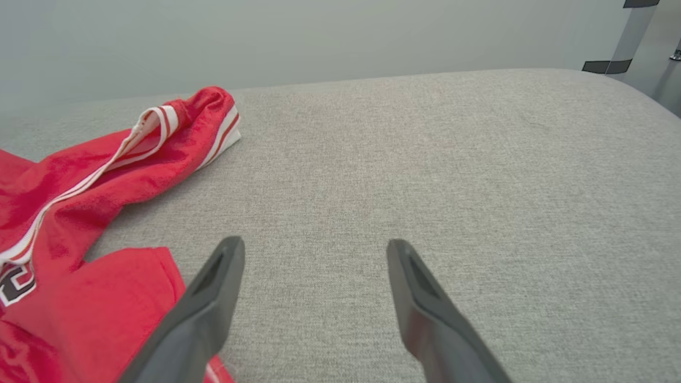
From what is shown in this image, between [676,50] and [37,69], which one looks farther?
[676,50]

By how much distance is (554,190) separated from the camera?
25.3cm

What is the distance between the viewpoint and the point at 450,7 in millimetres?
540

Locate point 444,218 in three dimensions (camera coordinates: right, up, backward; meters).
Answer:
(0.065, -0.017, -0.232)

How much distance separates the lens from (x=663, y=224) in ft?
0.763

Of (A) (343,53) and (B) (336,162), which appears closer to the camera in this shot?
(B) (336,162)

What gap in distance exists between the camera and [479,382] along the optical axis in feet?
0.220

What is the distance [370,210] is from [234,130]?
13.8cm

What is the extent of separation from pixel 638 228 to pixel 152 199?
0.317 meters

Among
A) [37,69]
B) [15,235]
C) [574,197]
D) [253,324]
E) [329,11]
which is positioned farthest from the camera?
[37,69]

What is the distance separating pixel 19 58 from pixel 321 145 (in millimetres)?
706

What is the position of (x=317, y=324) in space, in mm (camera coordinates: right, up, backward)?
(-12, -67, -176)

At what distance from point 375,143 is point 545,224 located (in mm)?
132

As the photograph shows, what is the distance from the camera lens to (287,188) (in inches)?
10.06

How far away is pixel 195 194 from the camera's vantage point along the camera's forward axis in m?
0.252

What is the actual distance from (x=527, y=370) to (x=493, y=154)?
165 millimetres

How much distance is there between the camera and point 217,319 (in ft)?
0.253

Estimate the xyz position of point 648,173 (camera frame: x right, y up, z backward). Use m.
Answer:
(0.218, 0.013, -0.272)

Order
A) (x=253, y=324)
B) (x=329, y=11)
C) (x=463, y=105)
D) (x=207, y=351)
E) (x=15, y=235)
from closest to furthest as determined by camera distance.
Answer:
(x=207, y=351) < (x=253, y=324) < (x=15, y=235) < (x=463, y=105) < (x=329, y=11)

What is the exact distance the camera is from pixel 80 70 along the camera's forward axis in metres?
0.626

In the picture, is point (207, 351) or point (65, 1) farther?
point (65, 1)

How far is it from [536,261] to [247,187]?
0.187 metres

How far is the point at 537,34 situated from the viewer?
561 mm
